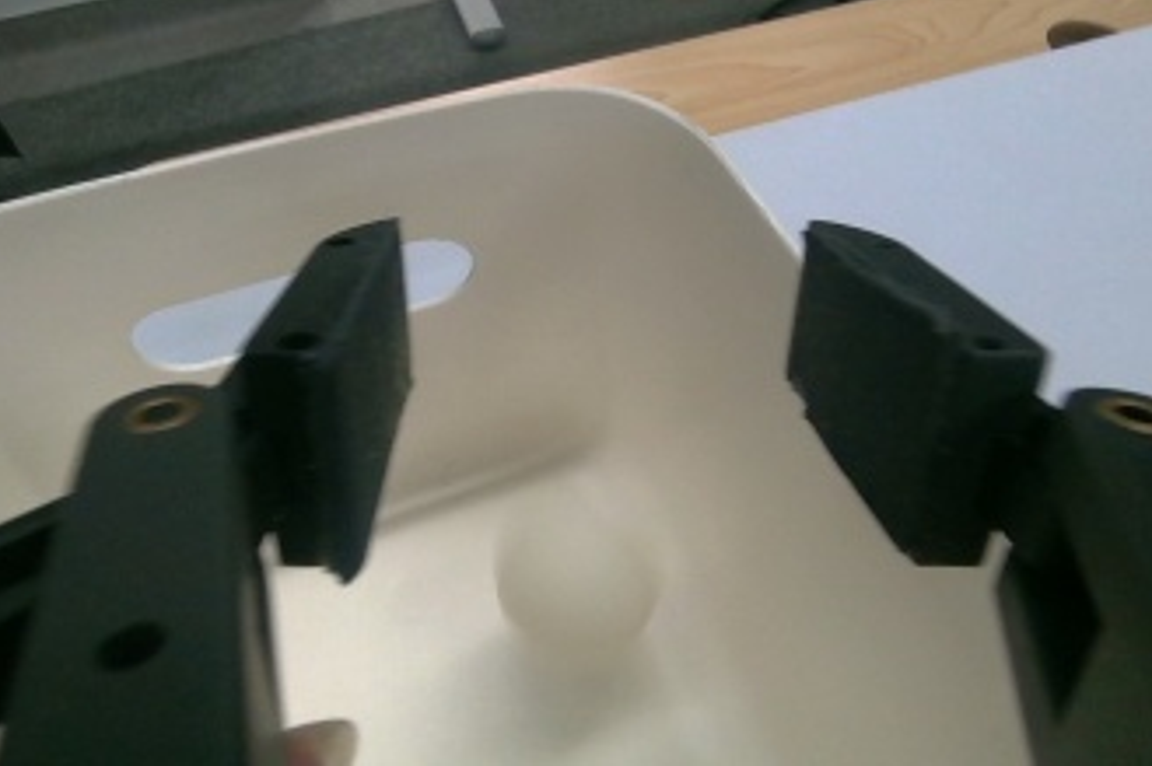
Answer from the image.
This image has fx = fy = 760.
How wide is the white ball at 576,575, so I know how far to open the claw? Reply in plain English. The white ball at 576,575 is roughly 53 millimeters across.
